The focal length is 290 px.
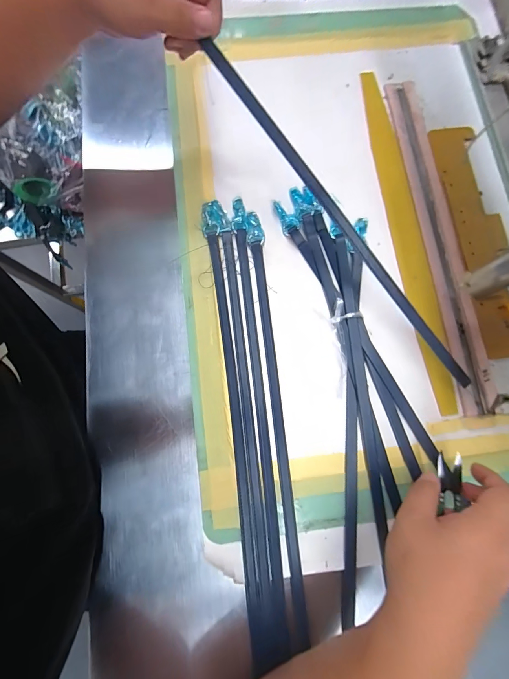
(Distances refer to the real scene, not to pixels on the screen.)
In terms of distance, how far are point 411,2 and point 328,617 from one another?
2.766 feet

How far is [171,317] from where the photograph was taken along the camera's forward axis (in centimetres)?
35.9

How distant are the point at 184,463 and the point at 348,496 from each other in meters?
0.185

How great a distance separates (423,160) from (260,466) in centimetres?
45.3

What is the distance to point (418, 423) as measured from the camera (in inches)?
13.34

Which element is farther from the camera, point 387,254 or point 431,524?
point 387,254

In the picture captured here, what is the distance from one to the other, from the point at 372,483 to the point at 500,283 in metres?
0.243

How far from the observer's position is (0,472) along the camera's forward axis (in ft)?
0.687

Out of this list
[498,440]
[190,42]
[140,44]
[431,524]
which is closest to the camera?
[431,524]

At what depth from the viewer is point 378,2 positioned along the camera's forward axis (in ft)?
1.488

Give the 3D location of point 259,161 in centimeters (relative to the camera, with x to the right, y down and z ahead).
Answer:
(0.7, -24.1, 39.7)

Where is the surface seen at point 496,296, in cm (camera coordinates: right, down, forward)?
(29.9, -5.4, 36.2)

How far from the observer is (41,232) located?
63.8 centimetres

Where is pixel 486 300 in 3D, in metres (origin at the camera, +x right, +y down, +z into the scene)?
(0.288, -0.048, 0.364)

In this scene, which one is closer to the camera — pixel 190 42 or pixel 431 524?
pixel 431 524

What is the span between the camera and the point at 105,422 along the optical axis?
33.0cm

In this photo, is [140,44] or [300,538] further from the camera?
[140,44]

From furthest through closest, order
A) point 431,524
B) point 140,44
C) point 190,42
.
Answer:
point 140,44 → point 190,42 → point 431,524

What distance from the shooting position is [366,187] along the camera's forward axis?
1.295 feet

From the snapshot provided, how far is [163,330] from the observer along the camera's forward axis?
0.357 metres

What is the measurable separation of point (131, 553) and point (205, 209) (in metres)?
0.403

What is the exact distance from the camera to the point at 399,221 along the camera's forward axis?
0.380 m

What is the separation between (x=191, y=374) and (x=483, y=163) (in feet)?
1.574
